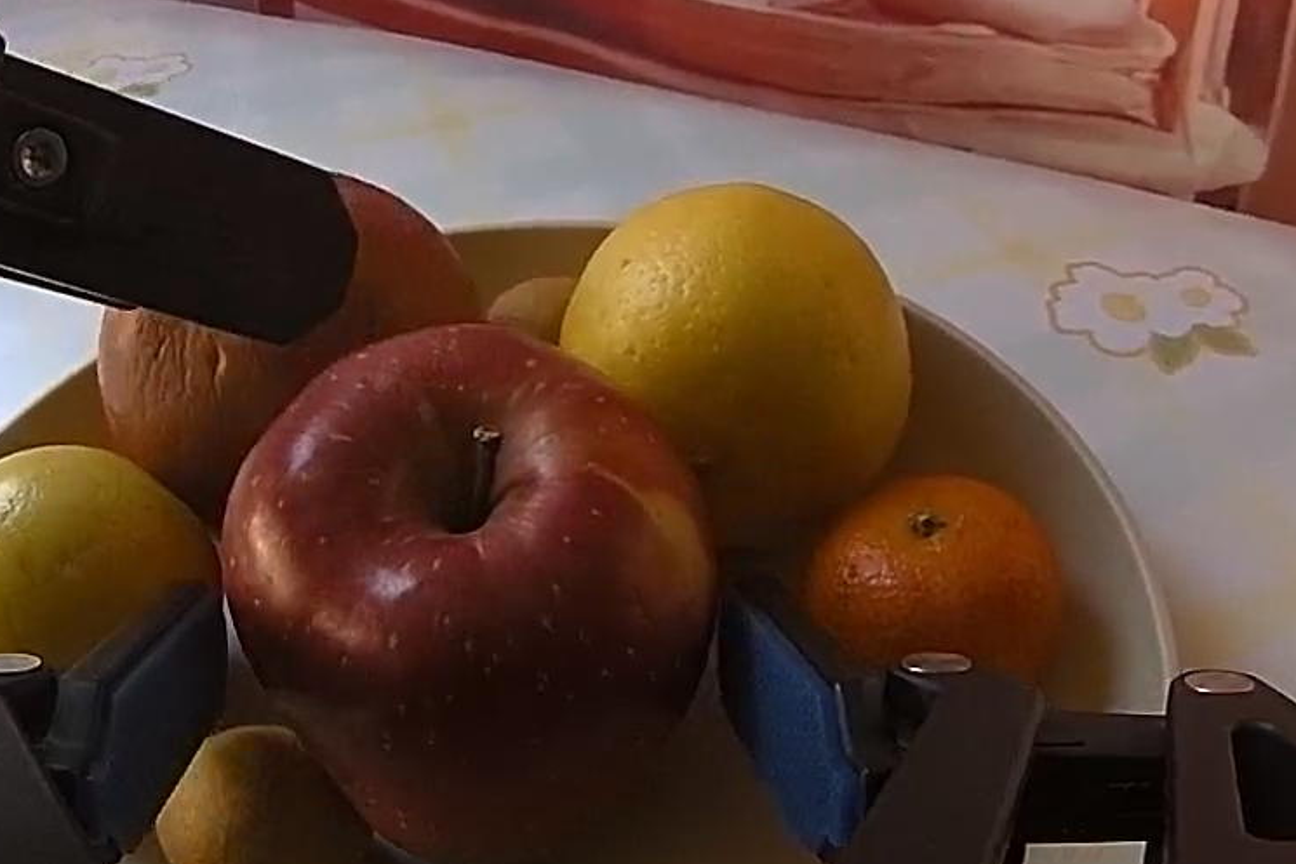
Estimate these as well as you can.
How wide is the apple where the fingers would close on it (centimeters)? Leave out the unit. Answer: 4.8
